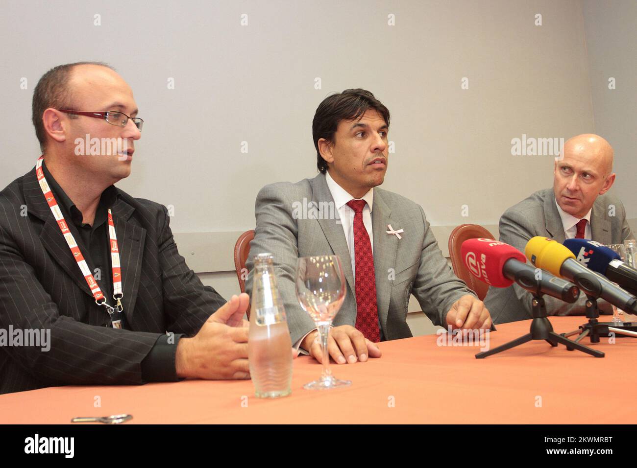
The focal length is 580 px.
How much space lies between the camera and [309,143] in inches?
137

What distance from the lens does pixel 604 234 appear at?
2.83 meters

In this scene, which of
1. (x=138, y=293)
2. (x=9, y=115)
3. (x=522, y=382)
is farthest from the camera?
(x=9, y=115)

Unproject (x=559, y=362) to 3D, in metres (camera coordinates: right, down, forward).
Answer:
(0.53, 0.28, 1.27)

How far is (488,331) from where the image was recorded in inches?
72.4

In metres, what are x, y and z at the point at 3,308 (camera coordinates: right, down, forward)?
(-0.77, 0.18, 1.40)

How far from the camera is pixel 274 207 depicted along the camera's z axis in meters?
2.33

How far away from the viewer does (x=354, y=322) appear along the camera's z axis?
7.33ft

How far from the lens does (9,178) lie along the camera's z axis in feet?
8.16

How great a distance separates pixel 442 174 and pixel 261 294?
3.39 metres

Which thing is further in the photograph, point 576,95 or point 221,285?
point 576,95

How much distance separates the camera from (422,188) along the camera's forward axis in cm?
409

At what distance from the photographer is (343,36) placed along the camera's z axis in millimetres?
3732

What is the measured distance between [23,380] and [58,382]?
1.01 feet

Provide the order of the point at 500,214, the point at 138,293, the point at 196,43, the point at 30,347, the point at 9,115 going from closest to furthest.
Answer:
the point at 30,347 < the point at 138,293 < the point at 9,115 < the point at 196,43 < the point at 500,214

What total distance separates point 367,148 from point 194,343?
159cm

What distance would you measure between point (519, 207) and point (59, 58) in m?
2.26

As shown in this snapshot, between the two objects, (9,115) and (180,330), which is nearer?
(180,330)

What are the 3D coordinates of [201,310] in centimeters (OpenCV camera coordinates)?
(-39, 25, 191)

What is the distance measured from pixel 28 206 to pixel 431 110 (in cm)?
313

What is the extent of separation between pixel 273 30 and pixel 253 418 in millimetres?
2902

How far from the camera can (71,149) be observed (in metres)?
1.88

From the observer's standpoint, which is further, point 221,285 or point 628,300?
point 221,285
